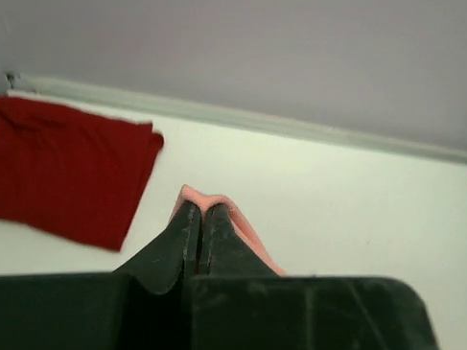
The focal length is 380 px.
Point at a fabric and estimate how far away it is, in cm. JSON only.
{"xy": [60, 170], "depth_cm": 56.1}
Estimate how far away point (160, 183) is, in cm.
61.7
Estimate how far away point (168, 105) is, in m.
0.693
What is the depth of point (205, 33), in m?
0.559
